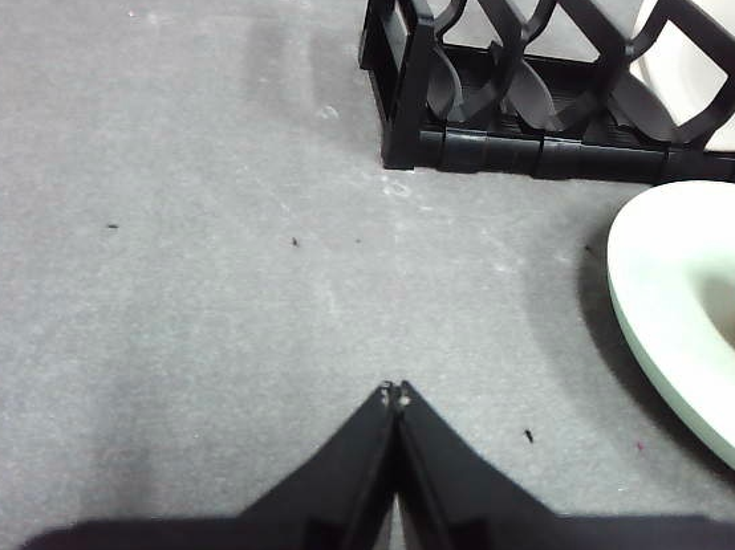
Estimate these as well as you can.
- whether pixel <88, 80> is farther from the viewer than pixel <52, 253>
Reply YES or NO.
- YES
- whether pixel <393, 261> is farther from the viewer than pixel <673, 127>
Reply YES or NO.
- NO
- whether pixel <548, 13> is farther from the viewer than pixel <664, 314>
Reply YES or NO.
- YES
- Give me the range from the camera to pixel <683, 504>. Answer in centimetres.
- approximately 20.6cm
